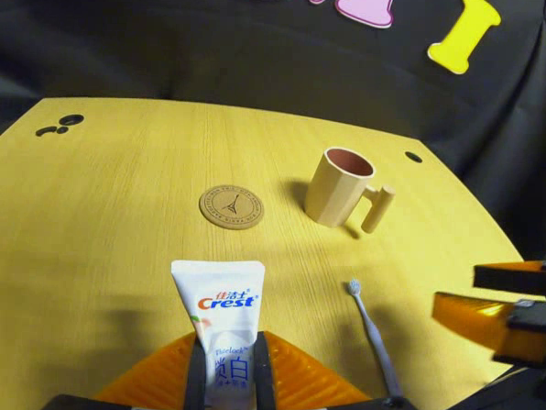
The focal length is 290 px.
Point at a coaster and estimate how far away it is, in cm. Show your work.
Position in the image: (232, 205)
Edge pixels: (200, 207), (262, 207)
Size in pixels = 262 - 200 = 62 px
Real size ≈ 9.2 cm
Distance from the camera = focal length · real size / size in pixels = 290 · 9.2 / 62 = 43.0 cm
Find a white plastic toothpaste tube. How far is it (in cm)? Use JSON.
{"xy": [220, 285], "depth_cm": 11.4}
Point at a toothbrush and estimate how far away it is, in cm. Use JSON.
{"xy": [354, 285], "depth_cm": 34.2}
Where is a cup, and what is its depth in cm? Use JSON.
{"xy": [338, 187], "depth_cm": 37.8}
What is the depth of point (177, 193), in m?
0.42
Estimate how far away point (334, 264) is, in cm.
37.4
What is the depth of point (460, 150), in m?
0.75
